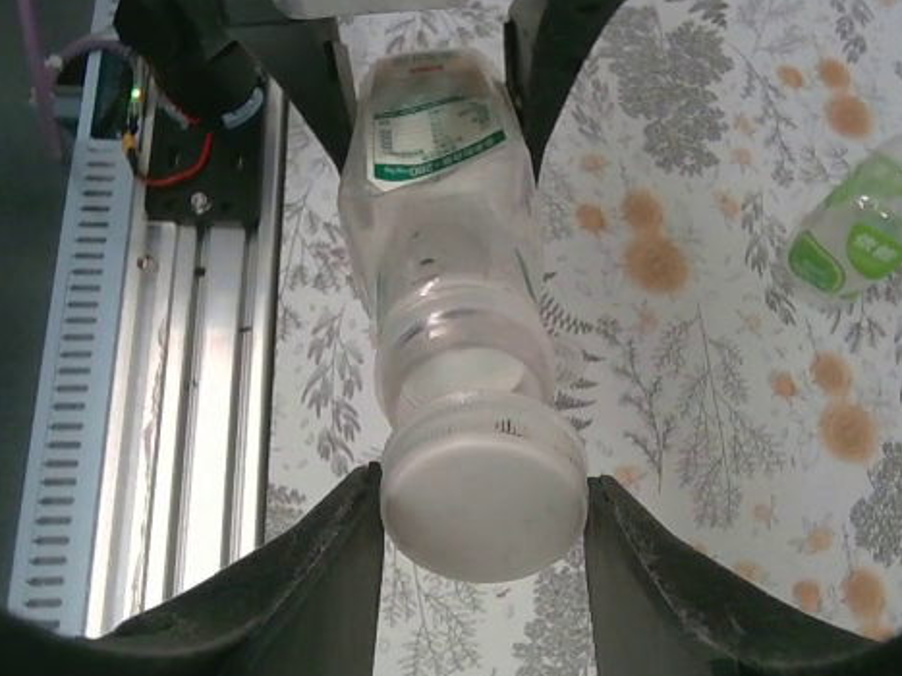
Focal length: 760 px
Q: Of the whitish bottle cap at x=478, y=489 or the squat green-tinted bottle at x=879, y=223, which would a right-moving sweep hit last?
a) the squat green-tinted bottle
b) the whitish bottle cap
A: a)
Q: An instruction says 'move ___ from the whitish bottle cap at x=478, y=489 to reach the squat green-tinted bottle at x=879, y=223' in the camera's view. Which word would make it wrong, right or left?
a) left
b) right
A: a)
